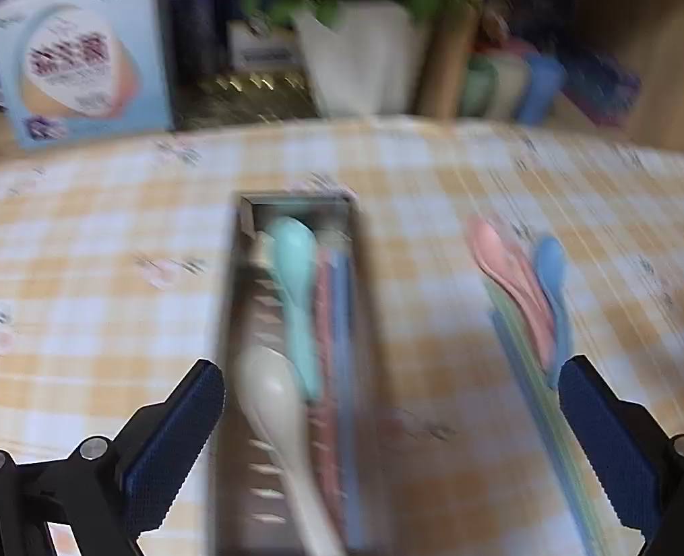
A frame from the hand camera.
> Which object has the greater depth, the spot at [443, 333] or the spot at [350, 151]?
The spot at [350, 151]
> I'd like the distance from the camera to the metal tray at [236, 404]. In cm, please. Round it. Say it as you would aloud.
Twenty-six centimetres
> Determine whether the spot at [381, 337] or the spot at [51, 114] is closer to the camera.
The spot at [381, 337]
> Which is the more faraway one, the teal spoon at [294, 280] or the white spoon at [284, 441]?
The teal spoon
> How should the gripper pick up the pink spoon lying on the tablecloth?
Close the fingers gently across its handle, taking care not to catch the blue spoon beside it or the chopsticks.
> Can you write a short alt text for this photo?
Colorful spoons and chopsticks in and beside a narrow tray on a checked tablecloth, seen between gripper fingers.
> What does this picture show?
A two-fingered gripper is over a table with a checked cloth, where spoons and chopsticks lie in a long narrow tray and beside it.
